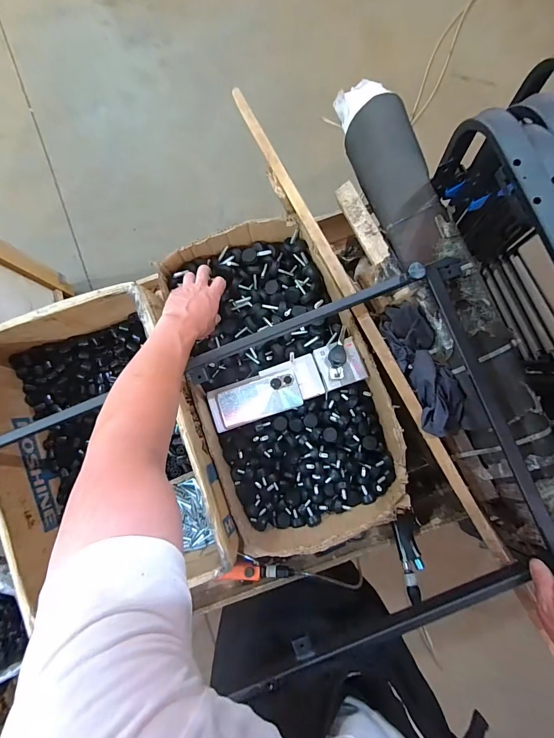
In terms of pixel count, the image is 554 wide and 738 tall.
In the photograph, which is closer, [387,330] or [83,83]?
[387,330]

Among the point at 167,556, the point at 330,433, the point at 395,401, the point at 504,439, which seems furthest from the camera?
the point at 330,433

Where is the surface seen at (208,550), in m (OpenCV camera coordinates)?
(-0.131, 0.346, 0.659)

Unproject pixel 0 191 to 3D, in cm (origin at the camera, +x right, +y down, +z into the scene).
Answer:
(-125.8, -80.8, 157.4)

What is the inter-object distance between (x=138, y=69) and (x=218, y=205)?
2.785 feet

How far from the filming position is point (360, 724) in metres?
0.32

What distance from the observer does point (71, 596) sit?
241 millimetres

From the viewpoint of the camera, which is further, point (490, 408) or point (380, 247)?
point (380, 247)

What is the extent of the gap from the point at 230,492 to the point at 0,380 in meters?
0.49

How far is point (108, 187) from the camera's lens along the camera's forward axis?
1.61 meters

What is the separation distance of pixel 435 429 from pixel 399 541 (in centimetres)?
30.6

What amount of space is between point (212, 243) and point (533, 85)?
1.796ft

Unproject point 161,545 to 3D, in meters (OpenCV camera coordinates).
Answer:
(-0.095, 0.145, 0.284)

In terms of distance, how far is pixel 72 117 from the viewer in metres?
1.61

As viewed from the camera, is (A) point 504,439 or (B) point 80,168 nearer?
(A) point 504,439

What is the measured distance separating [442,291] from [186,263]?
0.47m

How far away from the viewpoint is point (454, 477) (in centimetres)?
56.0

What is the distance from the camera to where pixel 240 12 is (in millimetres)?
1595

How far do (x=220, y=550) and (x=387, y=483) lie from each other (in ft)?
1.06

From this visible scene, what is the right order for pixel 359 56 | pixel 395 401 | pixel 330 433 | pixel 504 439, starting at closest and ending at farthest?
pixel 504 439 < pixel 395 401 < pixel 330 433 < pixel 359 56

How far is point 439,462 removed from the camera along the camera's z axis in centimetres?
57.0

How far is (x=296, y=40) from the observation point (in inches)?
61.84

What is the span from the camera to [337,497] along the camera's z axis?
67.0 cm
